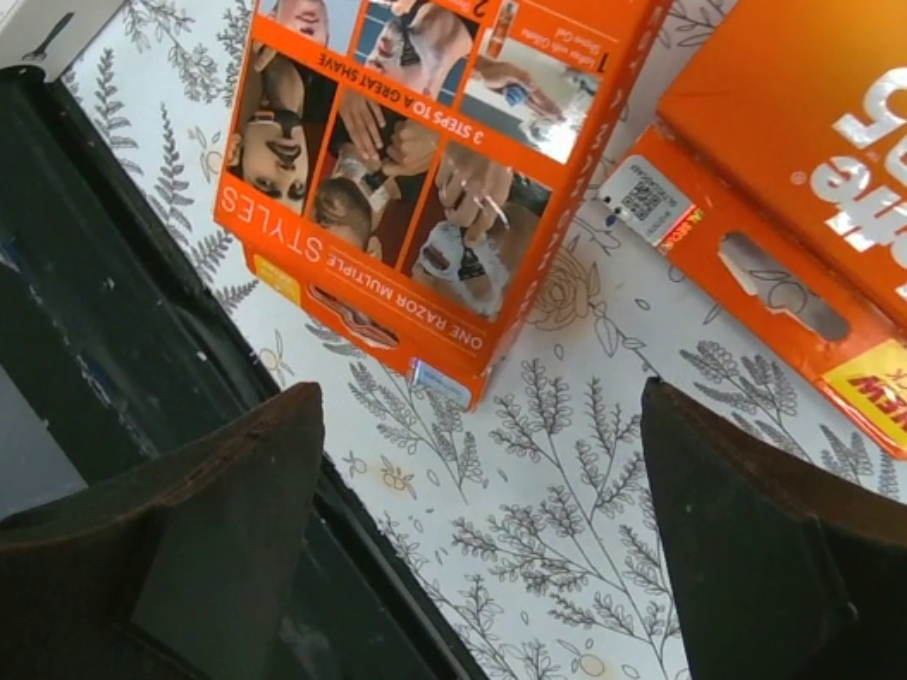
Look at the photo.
Operator: Looking across the image horizontally, which side of the gripper fingers is the orange pack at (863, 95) on?
Robot: Right.
Operator: Moving 8cm along the pointing direction, do the gripper's fingertips overshoot the orange pack? True or false?
Robot: True.
